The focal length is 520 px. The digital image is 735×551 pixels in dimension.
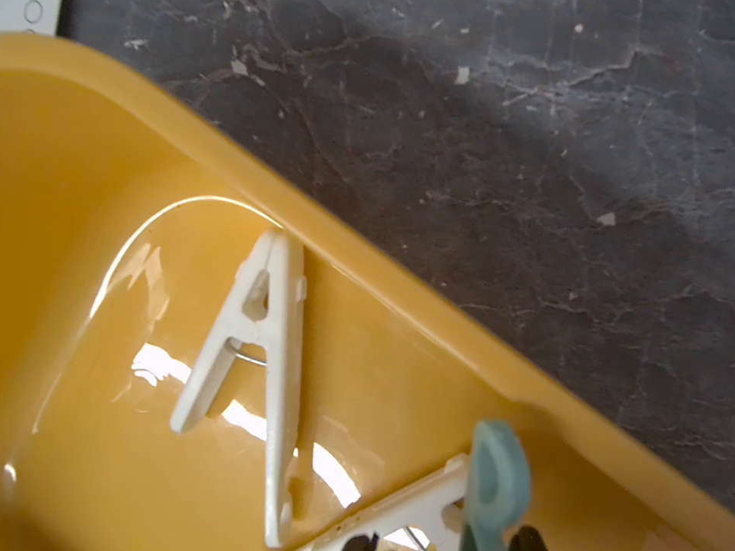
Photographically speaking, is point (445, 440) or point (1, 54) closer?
point (1, 54)

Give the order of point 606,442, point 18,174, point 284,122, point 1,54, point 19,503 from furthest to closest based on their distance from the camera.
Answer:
point 19,503
point 284,122
point 18,174
point 1,54
point 606,442

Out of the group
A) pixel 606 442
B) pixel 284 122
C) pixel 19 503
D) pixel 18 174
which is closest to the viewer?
pixel 606 442

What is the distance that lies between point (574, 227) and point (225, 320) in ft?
0.319

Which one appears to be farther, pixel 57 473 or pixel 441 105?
pixel 57 473

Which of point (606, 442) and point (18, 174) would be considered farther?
point (18, 174)

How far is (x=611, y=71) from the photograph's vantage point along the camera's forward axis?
13.0 cm

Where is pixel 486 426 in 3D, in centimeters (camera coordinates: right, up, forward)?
(2.0, -2.3, 8.3)

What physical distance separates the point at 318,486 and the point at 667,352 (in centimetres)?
10.4

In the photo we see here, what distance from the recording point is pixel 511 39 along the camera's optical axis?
5.36 inches

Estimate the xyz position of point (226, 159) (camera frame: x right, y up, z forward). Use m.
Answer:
(-0.022, 0.017, 0.086)

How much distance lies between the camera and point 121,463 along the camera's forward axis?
168 mm

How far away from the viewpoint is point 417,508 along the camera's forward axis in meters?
0.139

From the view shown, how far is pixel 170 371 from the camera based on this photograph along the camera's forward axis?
162 mm

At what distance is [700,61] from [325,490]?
0.150m

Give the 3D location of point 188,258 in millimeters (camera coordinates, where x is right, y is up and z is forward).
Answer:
(-51, 5, 158)

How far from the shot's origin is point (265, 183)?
0.085m

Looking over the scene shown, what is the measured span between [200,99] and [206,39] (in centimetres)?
1.6

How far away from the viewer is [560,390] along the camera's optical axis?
7.4 centimetres

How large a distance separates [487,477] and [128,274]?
0.125m

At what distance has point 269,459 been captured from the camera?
0.145 meters

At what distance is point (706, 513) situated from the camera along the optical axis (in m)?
0.068

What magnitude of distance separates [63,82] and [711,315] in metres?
0.151
